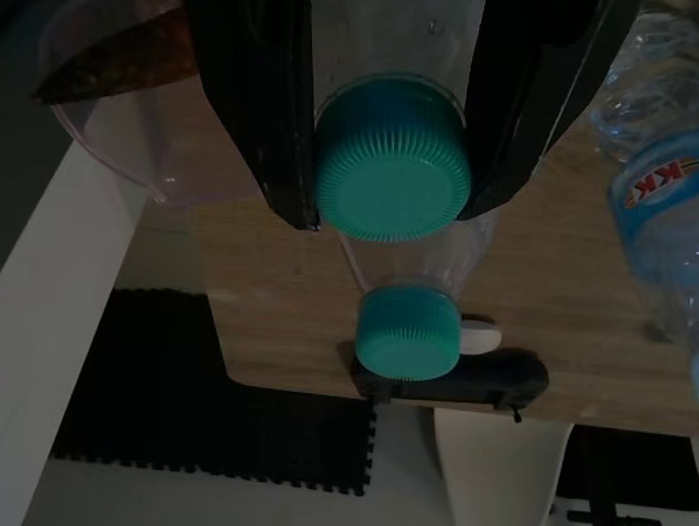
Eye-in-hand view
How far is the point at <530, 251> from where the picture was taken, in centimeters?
about 44.7 centimeters

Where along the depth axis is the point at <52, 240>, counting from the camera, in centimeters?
about 39.7 centimeters

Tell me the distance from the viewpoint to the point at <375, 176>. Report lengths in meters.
about 0.090 meters

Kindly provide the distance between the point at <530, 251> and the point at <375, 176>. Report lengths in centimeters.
about 38.5 centimeters

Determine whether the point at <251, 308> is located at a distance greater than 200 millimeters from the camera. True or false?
true

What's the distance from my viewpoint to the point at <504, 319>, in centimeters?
about 53.4 centimeters

